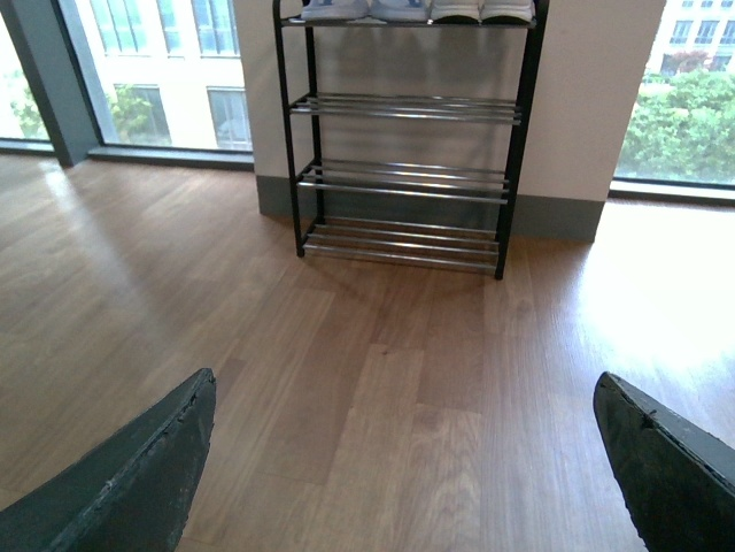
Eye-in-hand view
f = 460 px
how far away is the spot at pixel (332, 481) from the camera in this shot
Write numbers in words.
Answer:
Six hundred forty-two millimetres
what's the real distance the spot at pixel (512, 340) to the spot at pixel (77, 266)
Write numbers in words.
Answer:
One thousand twenty-six millimetres
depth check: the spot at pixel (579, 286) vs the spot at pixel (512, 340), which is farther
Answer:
The spot at pixel (579, 286)
